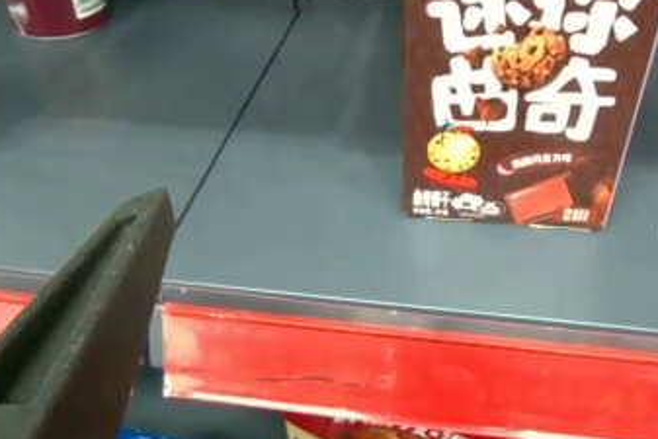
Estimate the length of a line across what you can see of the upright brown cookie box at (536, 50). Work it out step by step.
Real size ≈ 8.3 cm
Endpoints: (407, 46), (653, 55)
Apparent size = √((653 - 407)² + (55 - 46)²) = 246 px
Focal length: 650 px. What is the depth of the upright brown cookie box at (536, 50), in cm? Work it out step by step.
Distance from the camera = focal length × real size / apparent size = 650 × 8.3 / 246 = 21.9 cm
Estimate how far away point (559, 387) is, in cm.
23.4
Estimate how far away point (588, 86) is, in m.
0.228
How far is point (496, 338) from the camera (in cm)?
23.6
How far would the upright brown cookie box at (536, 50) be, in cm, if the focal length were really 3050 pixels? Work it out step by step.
Distance from the camera = focal length × real size / apparent size = 3050 × 8.3 / 246 = 102.9 cm
